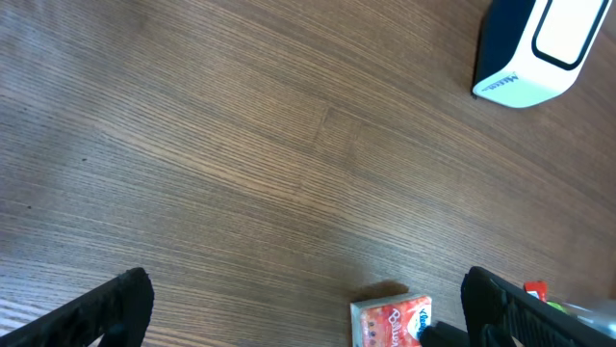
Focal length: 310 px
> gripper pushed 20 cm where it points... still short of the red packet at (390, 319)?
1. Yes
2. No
2
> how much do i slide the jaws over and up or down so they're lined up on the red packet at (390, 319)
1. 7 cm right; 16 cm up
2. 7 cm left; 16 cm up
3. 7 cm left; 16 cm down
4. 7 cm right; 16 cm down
4
